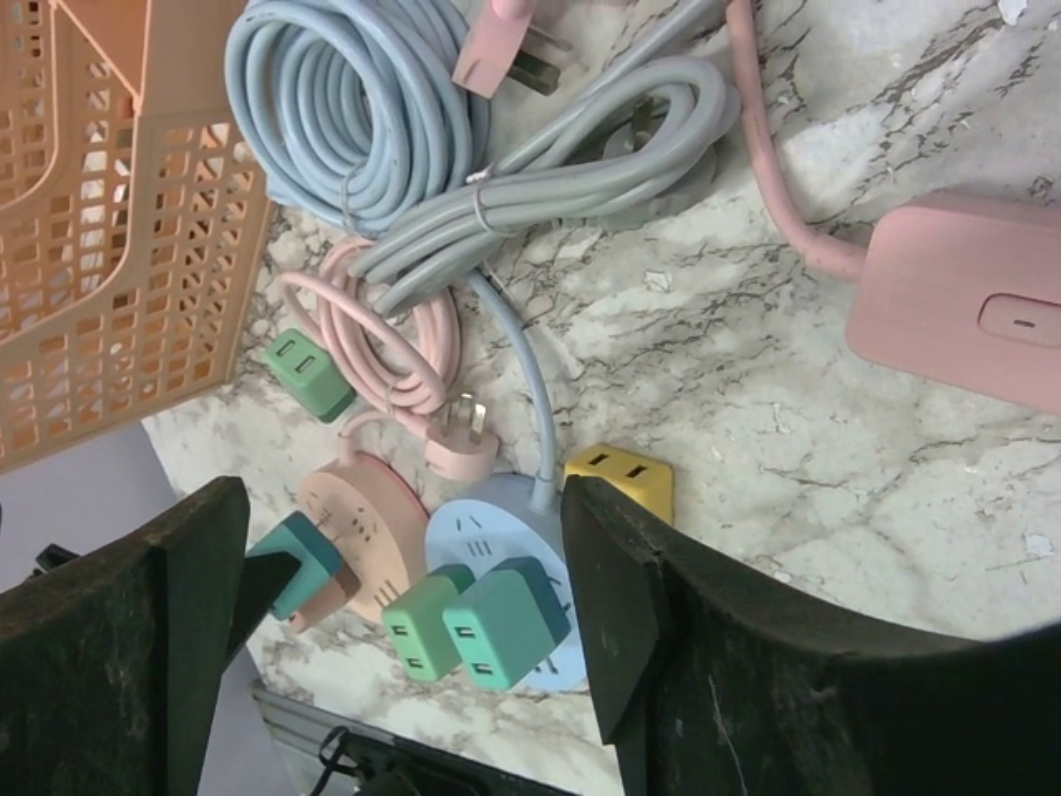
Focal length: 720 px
<question>Width across the teal plug near (300,364), please. [centimeters] Don't use digits.</question>
<answer>Three centimetres</answer>
<question>Width across the green adapter near (504,621), please. [centimeters] Don't use digits.</question>
<answer>Five centimetres</answer>
<question>The teal plug near (300,364) and the green adapter near (504,621): distance? [centimeters] Don't use digits.</question>
<answer>Eighteen centimetres</answer>
<question>How far away does the teal plug near (300,364) sit from the point where this was shot? [centimeters] Don't use digits.</question>
<answer>Forty centimetres</answer>
<question>What is the length of the teal plug near (300,364) at its widest or tallest, whichever is longer? [centimeters] Don't use digits.</question>
<answer>Six centimetres</answer>
<question>Say the depth of the green adapter near (504,621). [centimeters] Don't use digits.</question>
<answer>Thirty-one centimetres</answer>
